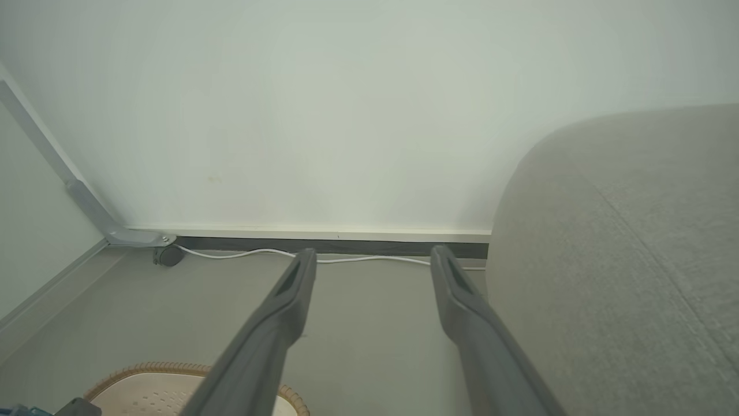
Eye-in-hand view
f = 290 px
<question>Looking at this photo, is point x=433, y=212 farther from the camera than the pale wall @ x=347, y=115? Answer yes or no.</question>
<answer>Yes</answer>
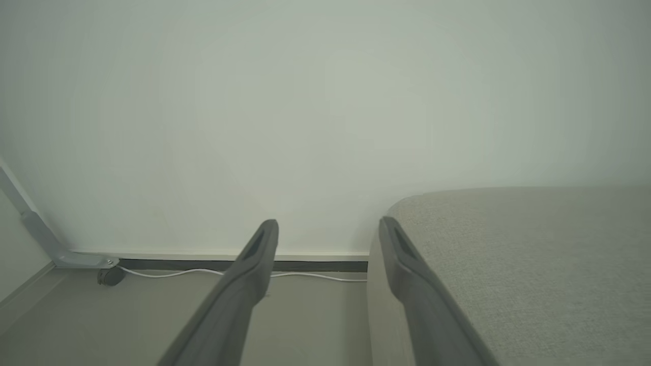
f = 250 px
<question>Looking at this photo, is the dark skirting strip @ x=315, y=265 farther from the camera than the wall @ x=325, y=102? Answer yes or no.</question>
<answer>Yes</answer>
